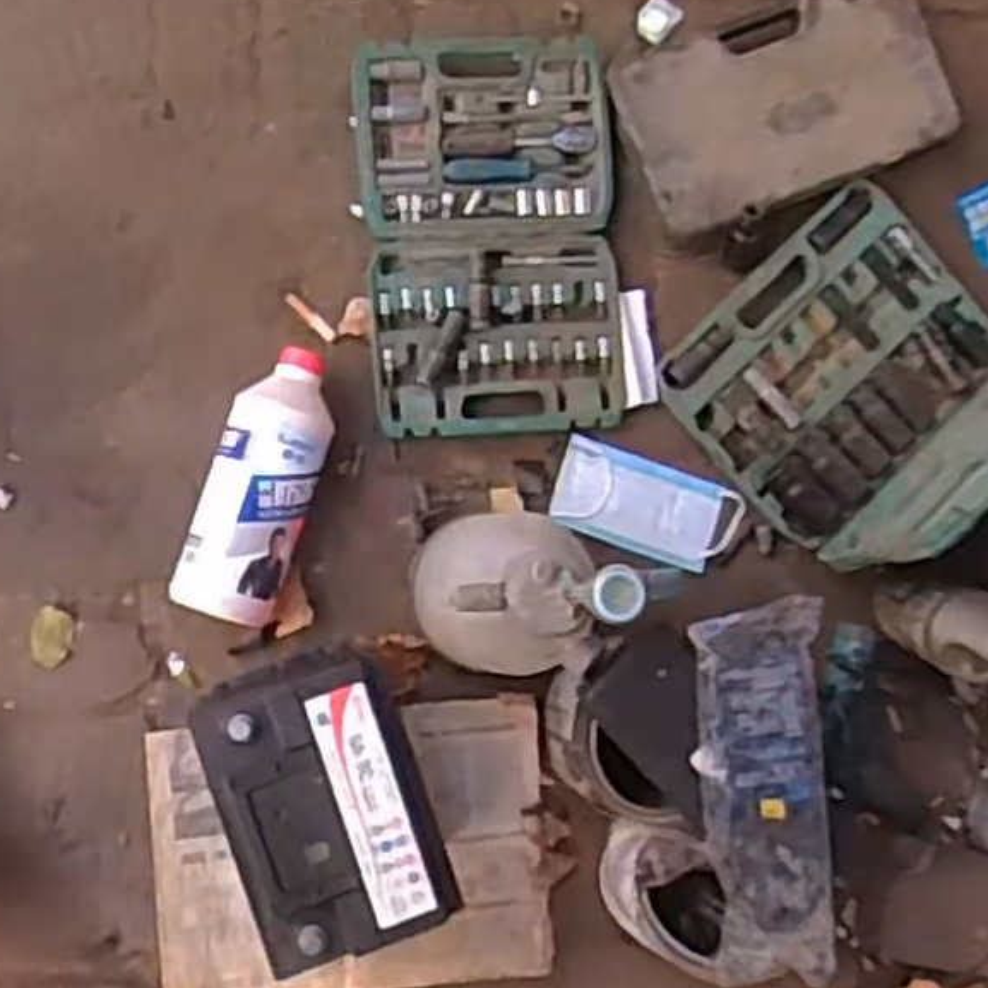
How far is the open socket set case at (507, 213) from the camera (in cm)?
119.0
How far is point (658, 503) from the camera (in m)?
1.228
